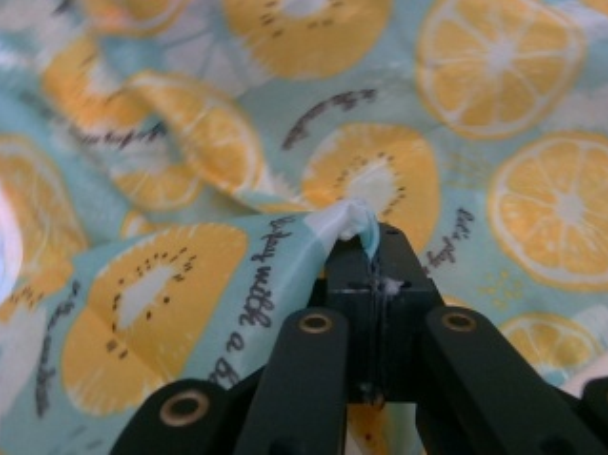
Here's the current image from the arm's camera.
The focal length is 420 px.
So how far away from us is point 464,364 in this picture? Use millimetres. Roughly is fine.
60
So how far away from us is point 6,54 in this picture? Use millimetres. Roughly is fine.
174
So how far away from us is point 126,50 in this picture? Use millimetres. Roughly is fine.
175
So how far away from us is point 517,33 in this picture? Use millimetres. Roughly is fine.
162
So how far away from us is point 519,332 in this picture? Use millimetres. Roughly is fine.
119
